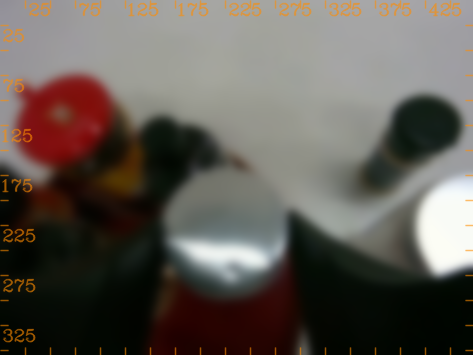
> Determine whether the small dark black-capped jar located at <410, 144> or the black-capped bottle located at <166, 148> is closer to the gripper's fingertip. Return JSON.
{"estimate": "black-capped bottle"}
